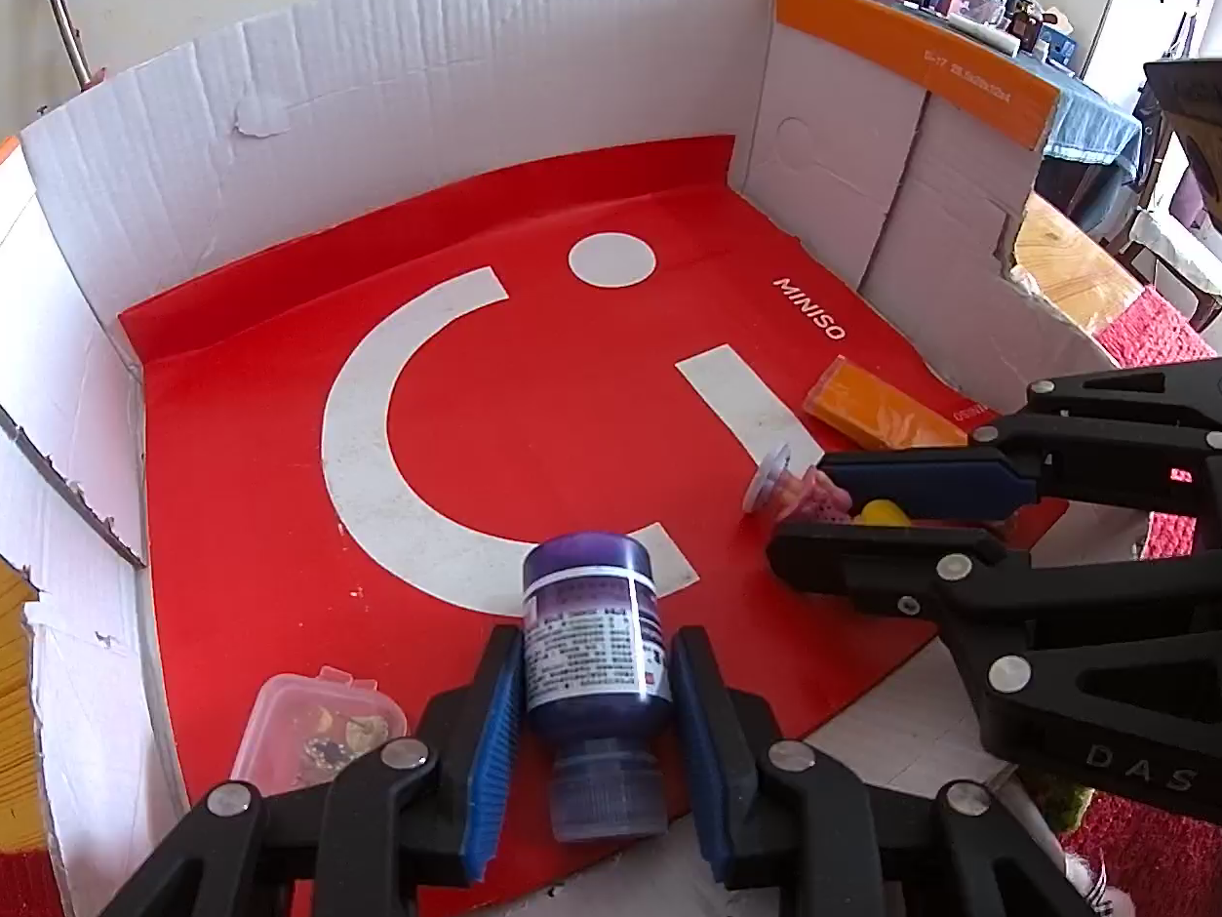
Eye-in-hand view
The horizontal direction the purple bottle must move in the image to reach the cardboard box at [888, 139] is right.
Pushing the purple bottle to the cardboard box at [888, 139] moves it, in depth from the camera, farther
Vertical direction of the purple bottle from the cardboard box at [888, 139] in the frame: down
